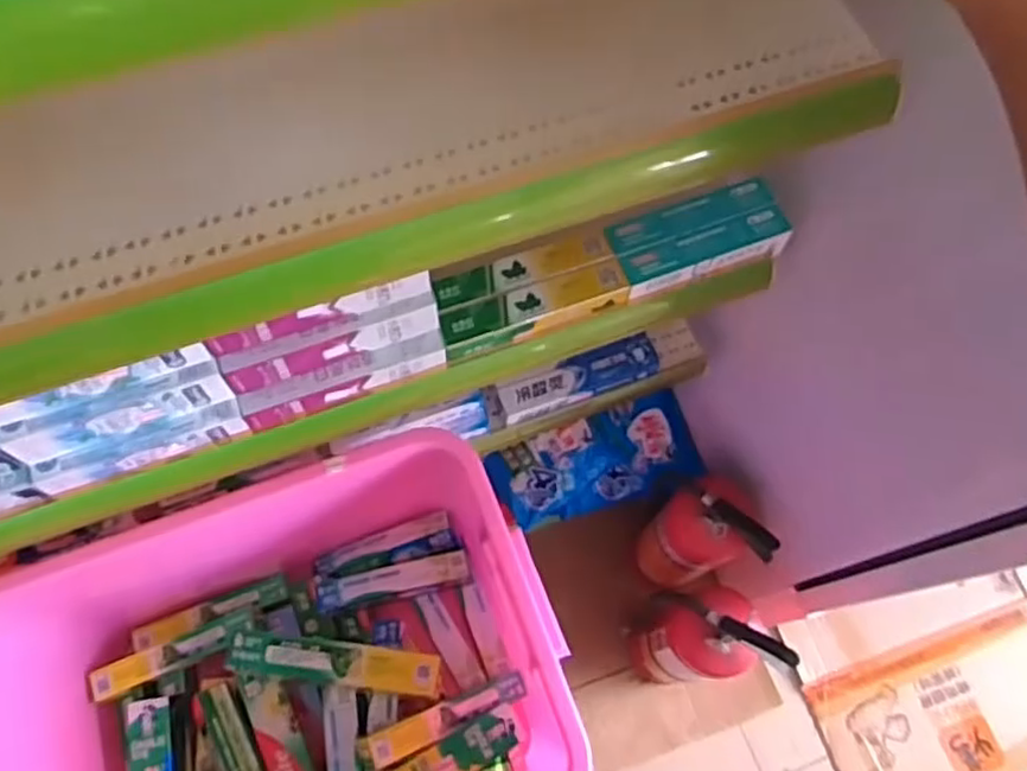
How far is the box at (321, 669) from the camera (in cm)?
86.9
